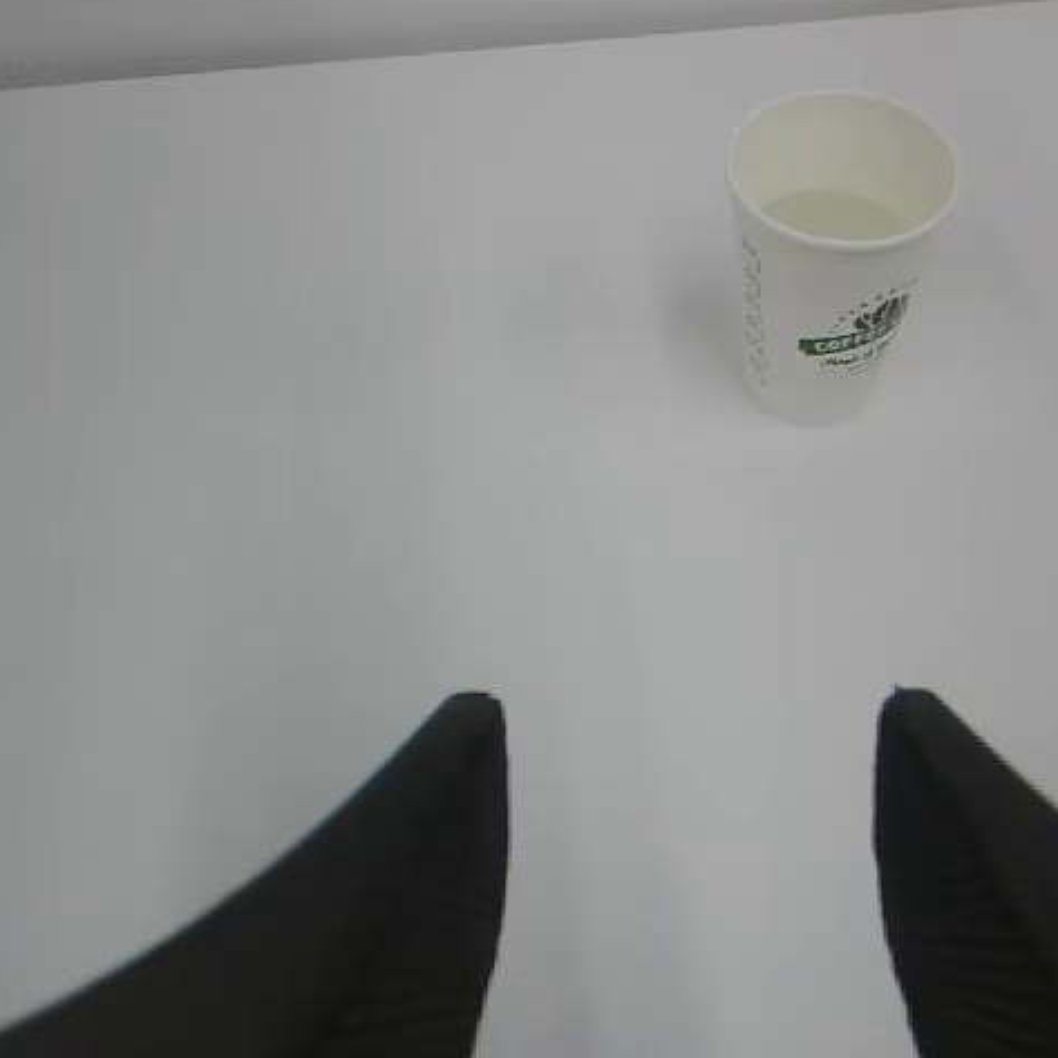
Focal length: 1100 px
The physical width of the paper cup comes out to 2.8 inches.
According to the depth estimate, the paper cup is 14.9 inches from the camera.
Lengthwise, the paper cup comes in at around 4.8 inches.
